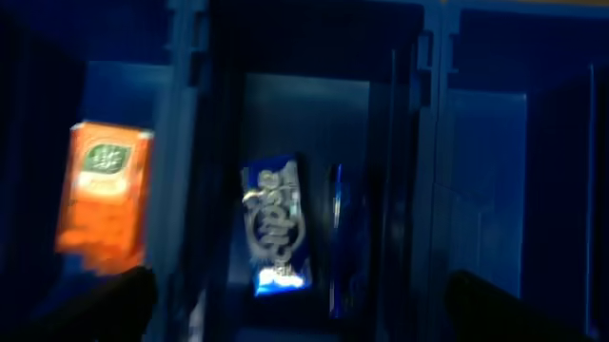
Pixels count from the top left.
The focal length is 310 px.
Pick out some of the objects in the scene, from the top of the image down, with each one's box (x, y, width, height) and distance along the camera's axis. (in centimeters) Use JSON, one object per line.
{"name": "blue plastic bin", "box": [0, 0, 171, 332], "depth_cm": 17.5}
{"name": "blue plastic bin", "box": [172, 0, 267, 341], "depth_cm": 19.8}
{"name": "blue plastic bin", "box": [431, 2, 178, 330], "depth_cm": 19.7}
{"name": "orange candy box", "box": [56, 122, 96, 153], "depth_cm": 15.0}
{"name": "blue snack packet", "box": [242, 156, 70, 139], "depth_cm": 17.0}
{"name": "blue snack packet", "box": [330, 165, 41, 153], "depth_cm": 15.9}

